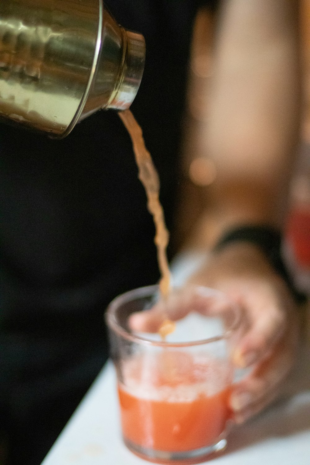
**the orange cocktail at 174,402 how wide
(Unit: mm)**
approx. 66 millimetres

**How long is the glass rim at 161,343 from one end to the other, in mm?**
approx. 80 millimetres

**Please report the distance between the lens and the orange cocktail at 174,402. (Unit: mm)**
approx. 392 millimetres

